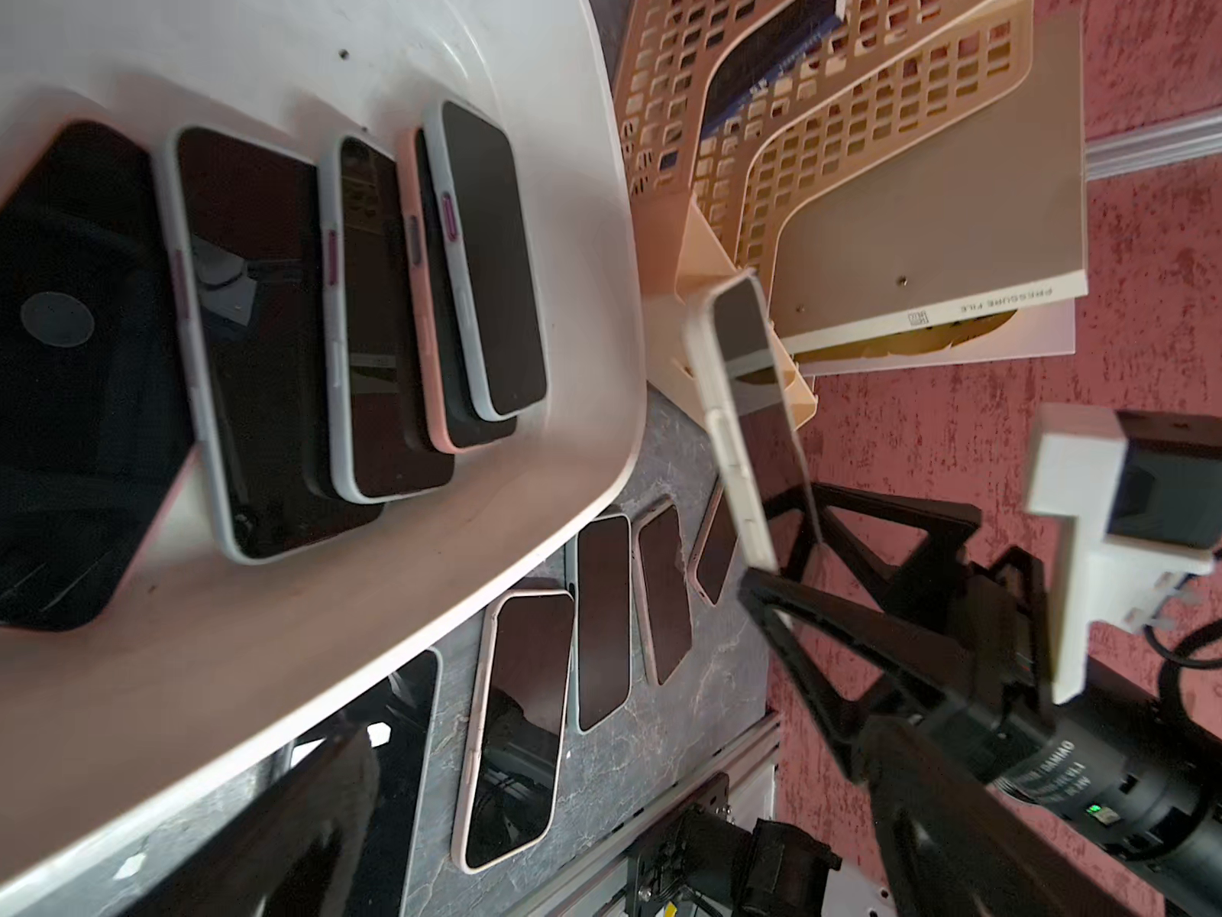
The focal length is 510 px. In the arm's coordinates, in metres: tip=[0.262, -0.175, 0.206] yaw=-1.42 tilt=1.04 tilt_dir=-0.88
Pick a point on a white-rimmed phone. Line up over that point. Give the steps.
White-rimmed phone: at (389, 463)
Spot straight below the gripper: (228, 591)
Gap right in the image ~ 0.059 m
Gap up in the image ~ 0.046 m
Image right, in the arm's axes = (cos(yaw), sin(yaw)) = (cos(-1.42), sin(-1.42)) = (0.150, -0.989)
Image up, in the arm's axes = (-sin(yaw), cos(yaw)) = (0.989, 0.150)
Move = gap right * image right + gap up * image up = 0.059 * (0.150, -0.989) + 0.046 * (0.989, 0.150) = (0.054, -0.051) m
New position = tip + move = (0.262, -0.175) + (0.054, -0.051) = (0.316, -0.226) m
Length of the move = sqrt(0.054**2 + (-0.051)**2) = 0.074 m
Lined up to begin with (within 0.02 m)? 0.074 >= 0.02, so no
